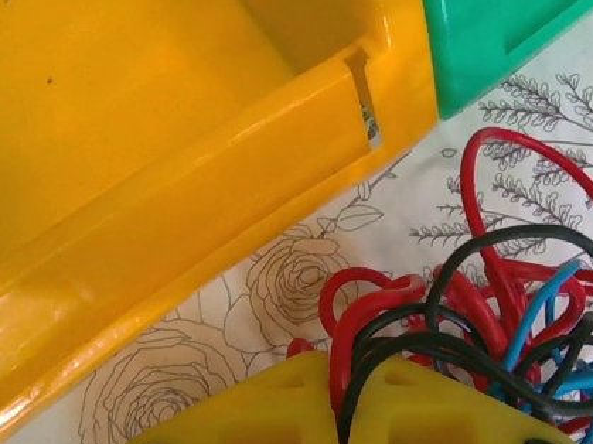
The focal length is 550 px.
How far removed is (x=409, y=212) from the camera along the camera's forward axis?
141 millimetres

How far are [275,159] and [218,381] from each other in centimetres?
6.0

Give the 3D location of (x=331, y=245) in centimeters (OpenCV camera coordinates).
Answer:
(0.9, 0.6, 13.8)

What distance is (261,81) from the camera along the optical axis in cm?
13.9

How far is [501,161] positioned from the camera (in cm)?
14.5

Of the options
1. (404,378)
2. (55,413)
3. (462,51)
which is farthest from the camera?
(55,413)

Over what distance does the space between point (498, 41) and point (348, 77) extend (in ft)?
0.112

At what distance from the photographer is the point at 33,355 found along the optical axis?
0.095m

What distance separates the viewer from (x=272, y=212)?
104mm

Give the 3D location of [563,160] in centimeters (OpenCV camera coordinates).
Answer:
(7.2, -1.7, 14.3)

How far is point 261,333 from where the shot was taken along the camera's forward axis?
0.441 feet

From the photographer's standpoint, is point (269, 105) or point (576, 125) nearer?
point (269, 105)

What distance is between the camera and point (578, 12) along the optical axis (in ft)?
0.383

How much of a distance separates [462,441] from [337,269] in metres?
0.070

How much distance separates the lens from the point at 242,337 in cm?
13.4

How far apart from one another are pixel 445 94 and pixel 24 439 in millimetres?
117

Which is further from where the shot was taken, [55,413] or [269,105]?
[55,413]

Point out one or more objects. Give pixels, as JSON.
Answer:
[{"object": "cables", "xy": [541, 349]}]
